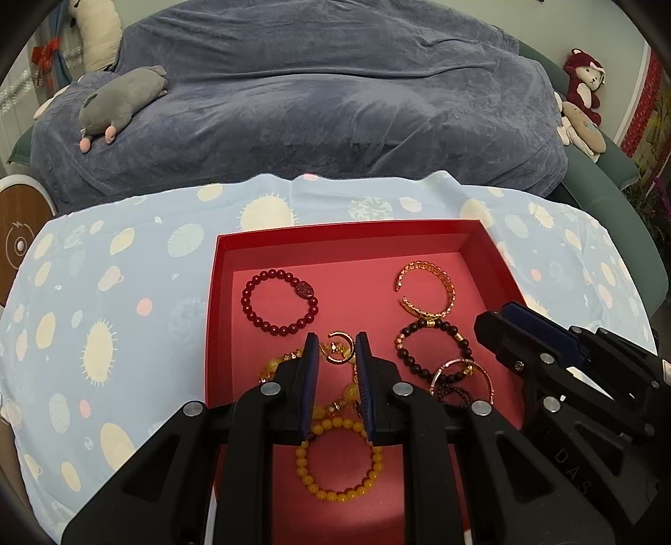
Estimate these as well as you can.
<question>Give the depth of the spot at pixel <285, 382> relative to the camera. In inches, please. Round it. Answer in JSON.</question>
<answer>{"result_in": 3}</answer>
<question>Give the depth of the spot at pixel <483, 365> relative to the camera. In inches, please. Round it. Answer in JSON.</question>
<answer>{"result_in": 7}</answer>
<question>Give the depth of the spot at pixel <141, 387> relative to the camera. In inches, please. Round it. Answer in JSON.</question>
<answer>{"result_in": 6}</answer>
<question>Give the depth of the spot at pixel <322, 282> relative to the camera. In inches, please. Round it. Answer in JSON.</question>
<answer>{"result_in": 9}</answer>
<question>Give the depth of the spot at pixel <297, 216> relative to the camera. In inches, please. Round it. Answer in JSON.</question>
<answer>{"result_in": 11}</answer>
